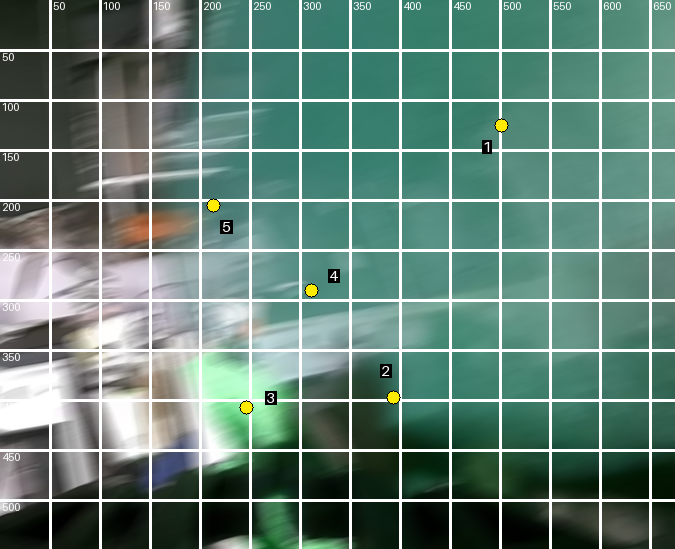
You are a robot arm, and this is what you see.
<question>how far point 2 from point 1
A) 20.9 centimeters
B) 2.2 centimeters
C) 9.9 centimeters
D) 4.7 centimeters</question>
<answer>C) 9.9 centimeters</answer>
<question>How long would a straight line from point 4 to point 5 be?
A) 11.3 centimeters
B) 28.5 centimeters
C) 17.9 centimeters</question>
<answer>C) 17.9 centimeters</answer>
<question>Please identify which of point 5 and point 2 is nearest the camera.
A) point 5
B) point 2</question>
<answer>B) point 2</answer>
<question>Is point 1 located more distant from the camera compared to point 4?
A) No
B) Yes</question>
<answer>A) No</answer>
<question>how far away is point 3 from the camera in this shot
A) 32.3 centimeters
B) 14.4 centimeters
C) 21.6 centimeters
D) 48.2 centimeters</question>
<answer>B) 14.4 centimeters</answer>
